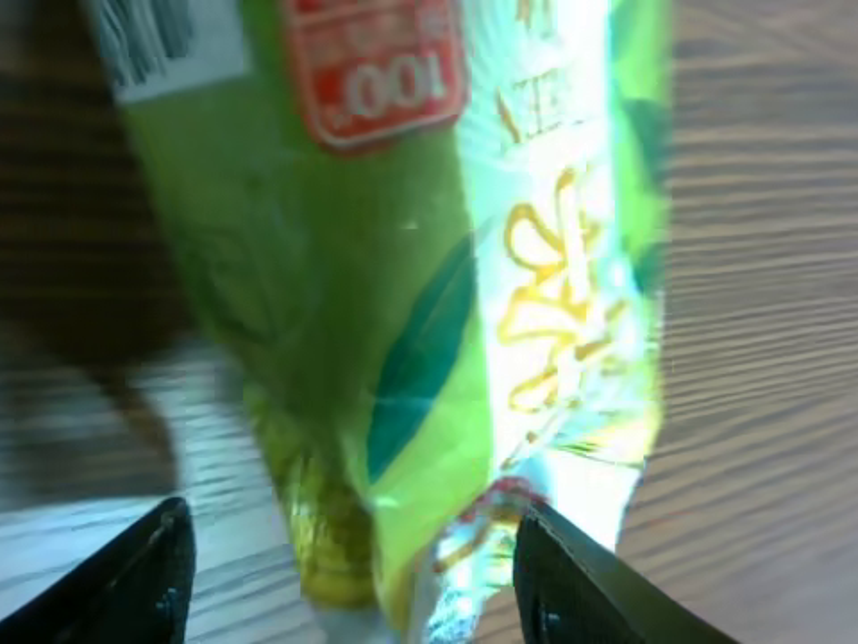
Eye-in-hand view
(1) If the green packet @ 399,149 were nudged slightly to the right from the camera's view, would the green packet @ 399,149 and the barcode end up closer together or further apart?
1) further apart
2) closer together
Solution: 1
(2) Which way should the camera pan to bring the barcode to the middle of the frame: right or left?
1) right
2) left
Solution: 2
